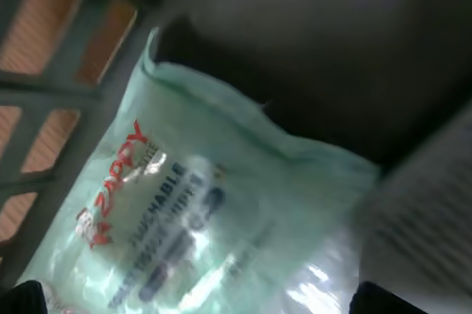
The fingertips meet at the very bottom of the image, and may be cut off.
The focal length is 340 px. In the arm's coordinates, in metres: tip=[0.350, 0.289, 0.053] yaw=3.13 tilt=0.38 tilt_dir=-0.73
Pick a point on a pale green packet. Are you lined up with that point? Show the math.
Pale green packet: at (192, 191)
Going straight down, the gripper lands at: (203, 279)
Offset right in the picture ≈ -0.003 m
Offset up in the picture ≈ 0.029 m
Picture right, in the arm's axes = (cos(yaw), sin(yaw)) = (cos(3.13), sin(3.13)) = (-1.000, 0.012)
Picture up, in the arm's axes = (-sin(yaw), cos(yaw)) = (-0.012, -1.000)
Move = offset right · picture right + offset up · picture up = -0.003 · (-1.000, 0.012) + 0.029 · (-0.012, -1.000) = (0.003, -0.029) m
Target = tip + move = (0.350, 0.289) + (0.003, -0.029) = (0.353, 0.260) m
Distance to move = √(0.003² + (-0.029)²) = 0.029 m
Lined up (within 0.02 m)? 0.029 ≥ 0.02, so no
